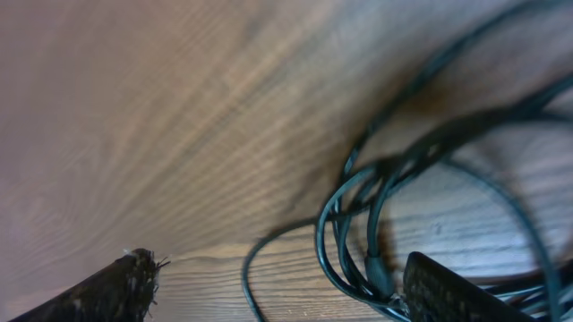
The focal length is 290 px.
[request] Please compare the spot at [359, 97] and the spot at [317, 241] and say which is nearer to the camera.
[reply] The nearer one is the spot at [359, 97].
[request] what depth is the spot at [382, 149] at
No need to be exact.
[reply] About 150 mm from the camera.
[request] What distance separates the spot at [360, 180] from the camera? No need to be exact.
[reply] Roughly 160 mm from the viewpoint.
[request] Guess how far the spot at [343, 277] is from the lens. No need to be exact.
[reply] Somewhere near 185 mm.
